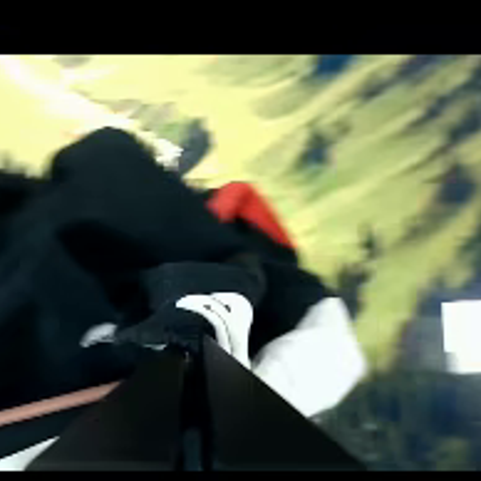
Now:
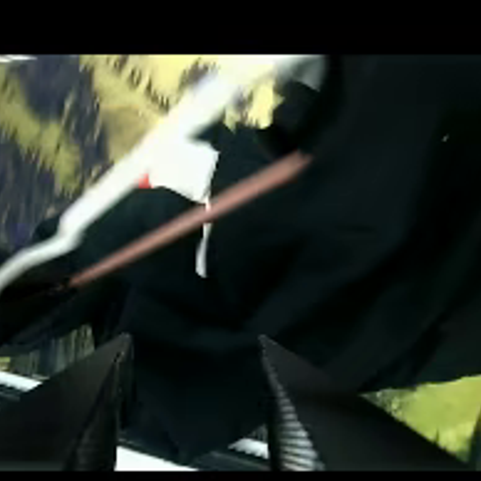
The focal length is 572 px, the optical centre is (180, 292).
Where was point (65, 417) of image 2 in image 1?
on the gripper
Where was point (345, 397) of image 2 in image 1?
on the gripper
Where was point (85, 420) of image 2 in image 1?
on the gripper
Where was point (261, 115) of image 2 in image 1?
out of view
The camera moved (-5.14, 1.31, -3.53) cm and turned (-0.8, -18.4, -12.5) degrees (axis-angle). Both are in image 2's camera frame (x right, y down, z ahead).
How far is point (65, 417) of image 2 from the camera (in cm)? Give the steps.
In image 1: it moves with the camera, so can't triangulate
Depth by eye: about 11.0 cm
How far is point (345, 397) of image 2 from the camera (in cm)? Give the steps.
In image 1: it moves with the camera, so can't triangulate
Depth by eye: about 13.1 cm
